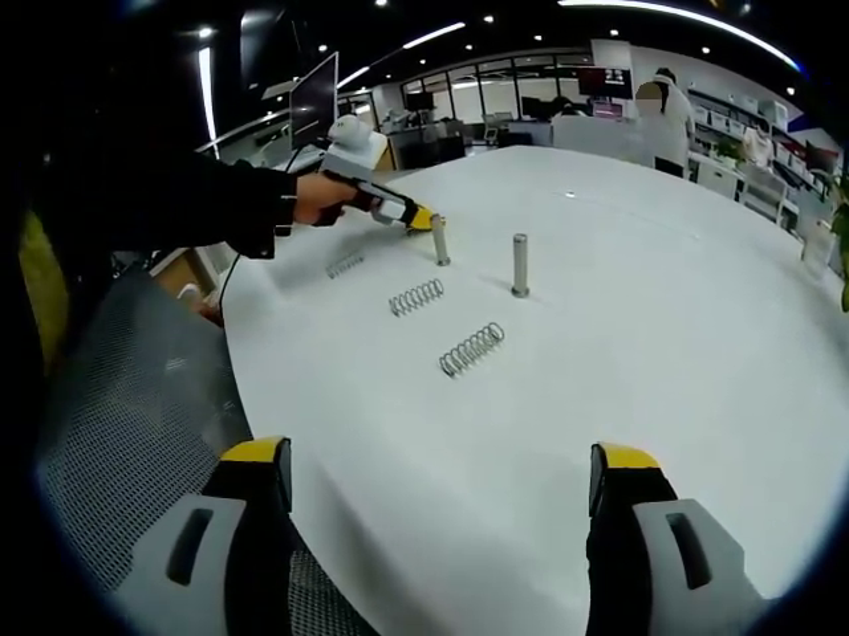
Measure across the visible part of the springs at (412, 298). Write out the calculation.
Actual span ≈ 5.9 cm
Endpoints: (390, 310), (442, 284)
Span in pixels = √((442 - 390)² + (310 - 284)²) = 58 px
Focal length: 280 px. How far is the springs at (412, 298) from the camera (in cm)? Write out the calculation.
Distance from the camera = focal length × actual span / span in pixels = 280 × 5.9 / 58 = 28.5 cm
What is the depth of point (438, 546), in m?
0.113
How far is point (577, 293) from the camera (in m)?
0.239
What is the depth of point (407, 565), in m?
0.106
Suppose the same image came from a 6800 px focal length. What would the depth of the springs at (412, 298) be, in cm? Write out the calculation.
Distance from the camera = focal length × actual span / span in pixels = 6800 × 5.9 / 58 = 691.7 cm
